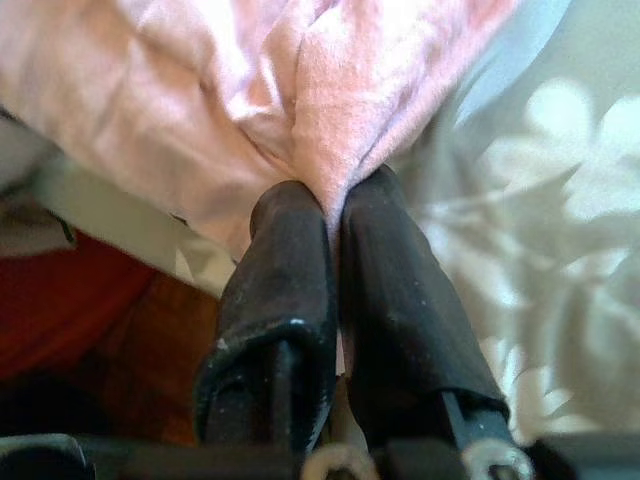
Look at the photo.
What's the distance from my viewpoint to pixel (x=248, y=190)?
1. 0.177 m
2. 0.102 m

2

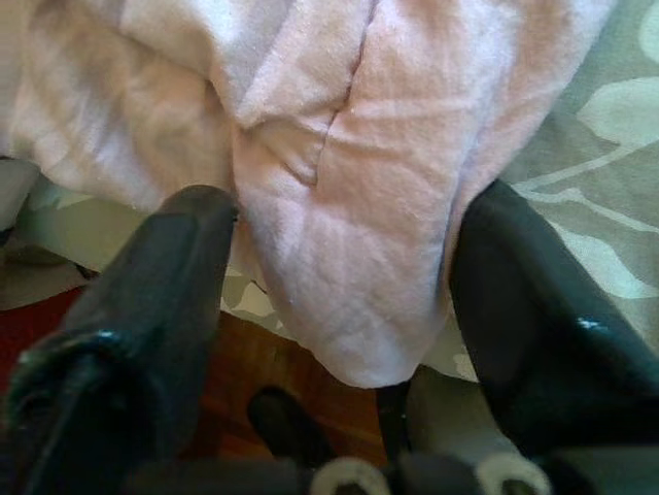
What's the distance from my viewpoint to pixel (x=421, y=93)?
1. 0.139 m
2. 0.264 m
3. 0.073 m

3

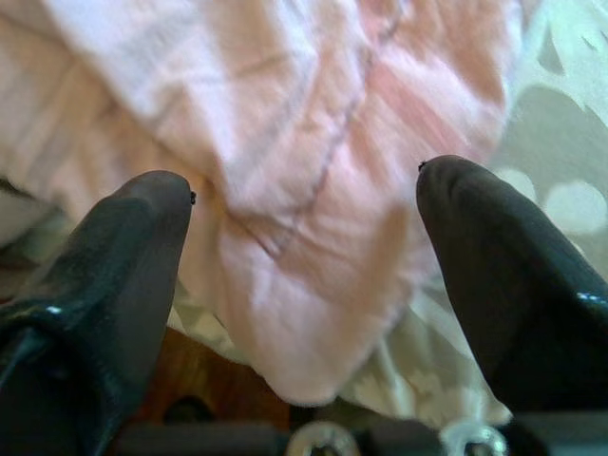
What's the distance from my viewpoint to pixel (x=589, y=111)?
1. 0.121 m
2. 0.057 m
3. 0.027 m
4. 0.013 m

1

